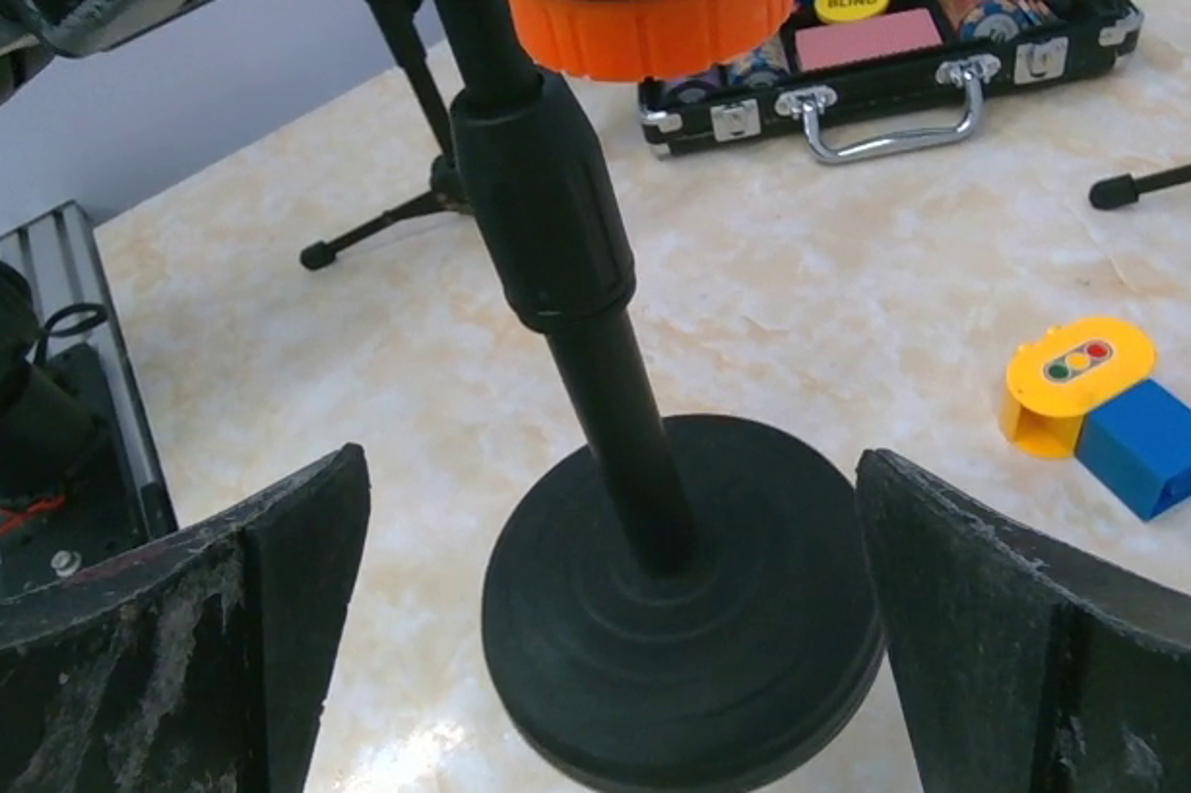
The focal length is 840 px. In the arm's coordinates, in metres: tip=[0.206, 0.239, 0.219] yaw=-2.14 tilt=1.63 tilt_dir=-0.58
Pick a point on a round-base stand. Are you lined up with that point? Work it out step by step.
Round-base stand: at (683, 679)
Spot straight below the gripper: (669, 622)
Offset right in the image ≈ 0.003 m
Offset up in the image ≈ -0.014 m
Image right, in the arm's axes = (cos(yaw), sin(yaw)) = (cos(-2.14), sin(-2.14)) = (-0.539, -0.842)
Image up, in the arm's axes = (-sin(yaw), cos(yaw)) = (0.842, -0.539)
Move = offset right * image right + offset up * image up = 0.003 * (-0.539, -0.842) + (-0.014) * (0.842, -0.539) = (-0.013, 0.005) m
Target = tip + move = (0.206, 0.239) + (-0.013, 0.005) = (0.193, 0.244) m
Distance to move = sqrt((-0.013)^2 + 0.005^2) = 0.014 m
Lined up (within 0.02 m)? 0.014 < 0.02, so yes
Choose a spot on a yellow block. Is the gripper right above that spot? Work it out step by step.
Yellow block: at (1094, 357)
Spot straight below the gripper: (669, 622)
Offset right in the image ≈ 0.167 m
Offset up in the image ≈ 0.149 m
Image right, in the arm's axes = (cos(yaw), sin(yaw)) = (cos(-2.14), sin(-2.14)) = (-0.539, -0.842)
Image up, in the arm's axes = (-sin(yaw), cos(yaw)) = (0.842, -0.539)
Move = offset right * image right + offset up * image up = 0.167 * (-0.539, -0.842) + 0.149 * (0.842, -0.539) = (0.035, -0.221) m
Target = tip + move = (0.206, 0.239) + (0.035, -0.221) = (0.241, 0.018) m
Distance to move = sqrt(0.035^2 + (-0.221)^2) = 0.224 m
Lined up (within 0.02 m)? 0.224 >= 0.02, so no
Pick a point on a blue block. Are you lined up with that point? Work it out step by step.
Blue block: at (1151, 450)
Spot straight below the gripper: (669, 622)
Offset right in the image ≈ 0.170 m
Offset up in the image ≈ 0.102 m
Image right, in the arm's axes = (cos(yaw), sin(yaw)) = (cos(-2.14), sin(-2.14)) = (-0.539, -0.842)
Image up, in the arm's axes = (-sin(yaw), cos(yaw)) = (0.842, -0.539)
Move = offset right * image right + offset up * image up = 0.170 * (-0.539, -0.842) + 0.102 * (0.842, -0.539) = (-0.006, -0.198) m
Target = tip + move = (0.206, 0.239) + (-0.006, -0.198) = (0.200, 0.041) m
Distance to move = sqrt((-0.006)^2 + (-0.198)^2) = 0.198 m
Lined up (within 0.02 m)? 0.198 >= 0.02, so no
